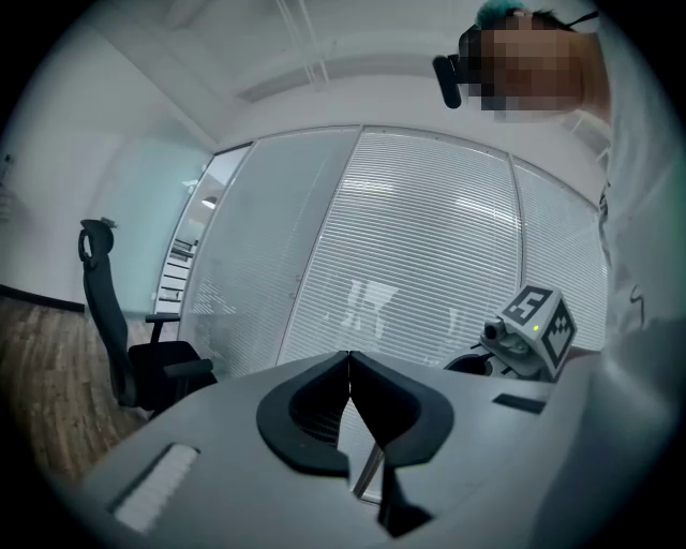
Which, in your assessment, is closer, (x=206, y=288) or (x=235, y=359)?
(x=235, y=359)

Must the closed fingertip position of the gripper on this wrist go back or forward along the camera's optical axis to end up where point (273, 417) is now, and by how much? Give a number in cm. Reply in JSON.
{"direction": "back", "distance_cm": 6.1}

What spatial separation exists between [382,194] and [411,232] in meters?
0.277

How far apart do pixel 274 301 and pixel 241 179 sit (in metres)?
1.202

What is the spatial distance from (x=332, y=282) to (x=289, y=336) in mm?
369

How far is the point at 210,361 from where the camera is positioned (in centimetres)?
62.8

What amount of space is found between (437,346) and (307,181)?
1217 millimetres

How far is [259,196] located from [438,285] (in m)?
1.315

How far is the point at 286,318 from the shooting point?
827 mm

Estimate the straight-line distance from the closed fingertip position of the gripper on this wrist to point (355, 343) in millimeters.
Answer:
670

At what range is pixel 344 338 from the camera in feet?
2.413

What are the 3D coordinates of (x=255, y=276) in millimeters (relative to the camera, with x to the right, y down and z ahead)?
(-556, 21, 939)

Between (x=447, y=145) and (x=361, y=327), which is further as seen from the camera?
(x=447, y=145)

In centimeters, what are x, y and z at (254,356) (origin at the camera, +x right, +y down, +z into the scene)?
(-53.8, 50.2, 83.4)

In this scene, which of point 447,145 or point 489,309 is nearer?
point 489,309

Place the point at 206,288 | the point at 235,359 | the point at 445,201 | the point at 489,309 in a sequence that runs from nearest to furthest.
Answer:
1. the point at 489,309
2. the point at 445,201
3. the point at 235,359
4. the point at 206,288

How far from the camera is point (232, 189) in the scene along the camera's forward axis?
1219mm

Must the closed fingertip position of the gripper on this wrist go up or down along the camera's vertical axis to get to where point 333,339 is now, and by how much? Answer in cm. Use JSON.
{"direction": "down", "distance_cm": 26.8}

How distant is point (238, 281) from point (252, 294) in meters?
0.165

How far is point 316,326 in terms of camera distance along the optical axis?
77.9 cm

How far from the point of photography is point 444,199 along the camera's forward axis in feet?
2.473

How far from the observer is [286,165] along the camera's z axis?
108.9 cm

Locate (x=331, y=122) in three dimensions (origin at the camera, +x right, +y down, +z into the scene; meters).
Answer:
(-0.106, -1.244, 1.054)

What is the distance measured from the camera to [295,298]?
2.747 ft

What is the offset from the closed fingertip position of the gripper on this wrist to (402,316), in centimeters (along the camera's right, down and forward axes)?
(25.4, 14.6, 58.5)

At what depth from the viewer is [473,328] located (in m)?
0.606

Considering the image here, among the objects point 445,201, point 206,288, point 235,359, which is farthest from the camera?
point 206,288
